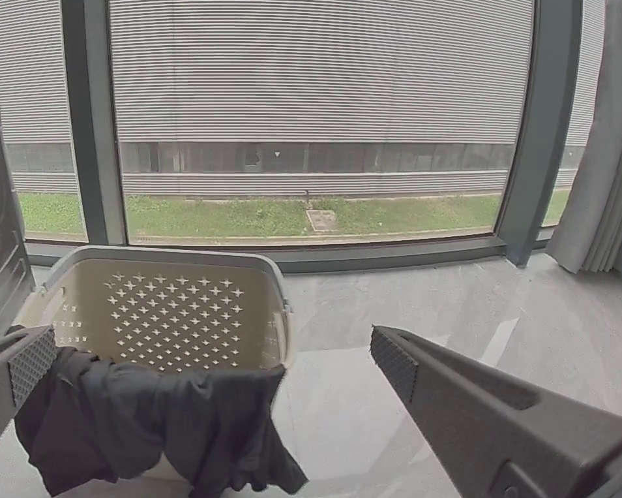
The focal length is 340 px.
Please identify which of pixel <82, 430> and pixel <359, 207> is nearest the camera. Pixel <82, 430>
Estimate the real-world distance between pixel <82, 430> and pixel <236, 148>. 0.808 m
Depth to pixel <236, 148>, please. 0.952 m
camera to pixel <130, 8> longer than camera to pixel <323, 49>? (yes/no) No
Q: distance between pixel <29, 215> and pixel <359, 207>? 1.133 m
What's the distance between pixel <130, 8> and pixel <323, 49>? 0.557 m
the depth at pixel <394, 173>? 1.143 m
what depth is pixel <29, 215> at 0.879 m
